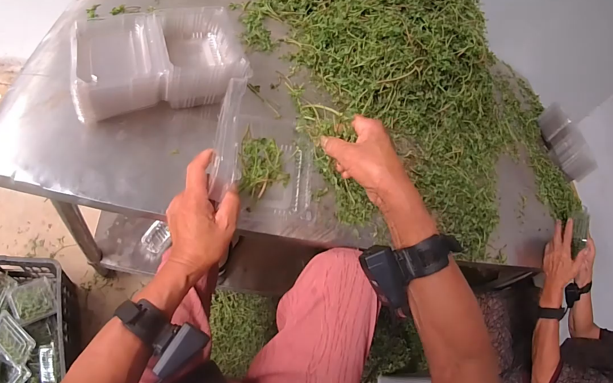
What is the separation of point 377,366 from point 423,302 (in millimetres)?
1041

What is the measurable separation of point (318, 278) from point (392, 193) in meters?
0.175

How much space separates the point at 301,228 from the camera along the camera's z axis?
467 mm

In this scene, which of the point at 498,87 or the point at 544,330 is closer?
the point at 544,330

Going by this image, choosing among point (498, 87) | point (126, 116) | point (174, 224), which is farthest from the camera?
point (498, 87)

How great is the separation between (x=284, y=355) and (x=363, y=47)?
1.826ft

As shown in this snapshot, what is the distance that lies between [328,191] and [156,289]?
280mm

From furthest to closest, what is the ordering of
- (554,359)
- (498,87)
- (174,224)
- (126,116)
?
(498,87) → (554,359) → (126,116) → (174,224)

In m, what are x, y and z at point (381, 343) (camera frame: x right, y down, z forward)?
(0.310, 0.598, 1.269)

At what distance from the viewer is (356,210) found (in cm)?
51.1

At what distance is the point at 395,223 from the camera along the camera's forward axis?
35.5 centimetres

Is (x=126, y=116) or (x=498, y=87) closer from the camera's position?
(x=126, y=116)

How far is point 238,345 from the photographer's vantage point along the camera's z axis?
3.445ft

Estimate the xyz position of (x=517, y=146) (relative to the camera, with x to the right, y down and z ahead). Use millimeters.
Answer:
(603, -123, 857)

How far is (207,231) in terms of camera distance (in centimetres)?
35.8

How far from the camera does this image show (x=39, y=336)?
0.693 m

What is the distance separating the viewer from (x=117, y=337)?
287 millimetres

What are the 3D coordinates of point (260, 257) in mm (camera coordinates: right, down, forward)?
(-138, 198, 1034)

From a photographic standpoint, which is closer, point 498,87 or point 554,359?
point 554,359

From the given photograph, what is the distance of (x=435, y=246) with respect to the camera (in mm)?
339

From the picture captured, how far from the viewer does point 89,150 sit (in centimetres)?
39.0

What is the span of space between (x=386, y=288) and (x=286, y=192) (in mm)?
184

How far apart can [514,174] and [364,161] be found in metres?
0.649
